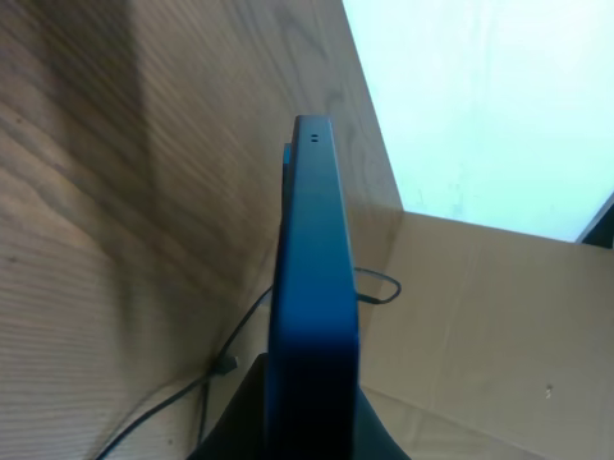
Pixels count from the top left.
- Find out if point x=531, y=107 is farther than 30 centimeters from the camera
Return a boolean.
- True
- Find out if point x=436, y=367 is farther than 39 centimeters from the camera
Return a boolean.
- True
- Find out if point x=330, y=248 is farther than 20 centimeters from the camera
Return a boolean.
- False
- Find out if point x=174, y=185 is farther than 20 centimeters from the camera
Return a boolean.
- True
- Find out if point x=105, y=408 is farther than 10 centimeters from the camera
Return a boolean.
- True
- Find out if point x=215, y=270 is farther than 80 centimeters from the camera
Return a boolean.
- False
